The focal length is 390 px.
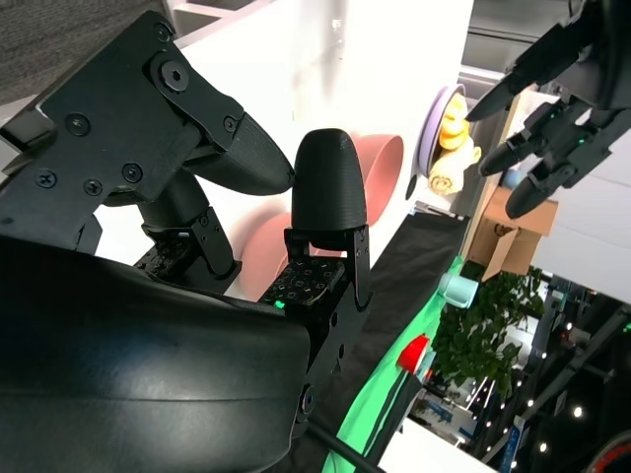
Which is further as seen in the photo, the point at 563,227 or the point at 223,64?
the point at 563,227

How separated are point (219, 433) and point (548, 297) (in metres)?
6.289

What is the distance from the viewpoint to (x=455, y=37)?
2.305 ft

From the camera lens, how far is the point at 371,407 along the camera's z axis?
89.4cm

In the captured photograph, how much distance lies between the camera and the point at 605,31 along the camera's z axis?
0.803 ft

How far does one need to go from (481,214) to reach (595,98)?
1729 millimetres

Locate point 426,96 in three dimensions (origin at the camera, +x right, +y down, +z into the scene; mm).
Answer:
(189, -249, 675)

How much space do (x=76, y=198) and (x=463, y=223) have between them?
1.140m

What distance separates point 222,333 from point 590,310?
6385 mm

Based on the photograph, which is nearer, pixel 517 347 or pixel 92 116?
pixel 92 116

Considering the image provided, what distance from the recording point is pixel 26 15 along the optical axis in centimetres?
67.7

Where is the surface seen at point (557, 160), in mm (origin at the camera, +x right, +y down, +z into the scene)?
(179, -59, 288)

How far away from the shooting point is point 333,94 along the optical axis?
405 mm

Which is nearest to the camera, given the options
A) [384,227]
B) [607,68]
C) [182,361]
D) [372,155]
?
[182,361]

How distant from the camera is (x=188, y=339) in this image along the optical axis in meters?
0.065

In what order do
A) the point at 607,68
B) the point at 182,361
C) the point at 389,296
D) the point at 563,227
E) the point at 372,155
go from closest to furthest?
the point at 182,361 → the point at 607,68 → the point at 372,155 → the point at 389,296 → the point at 563,227

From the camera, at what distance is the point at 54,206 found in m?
0.064

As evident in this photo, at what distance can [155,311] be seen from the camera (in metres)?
0.064

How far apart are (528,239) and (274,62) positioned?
6.657 feet

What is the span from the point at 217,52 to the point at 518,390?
668.6 centimetres

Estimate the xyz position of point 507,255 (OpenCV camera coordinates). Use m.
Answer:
(0.991, 0.088, 2.030)

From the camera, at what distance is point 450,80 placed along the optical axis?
76.6 centimetres

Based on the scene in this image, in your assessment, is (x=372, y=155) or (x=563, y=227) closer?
(x=372, y=155)
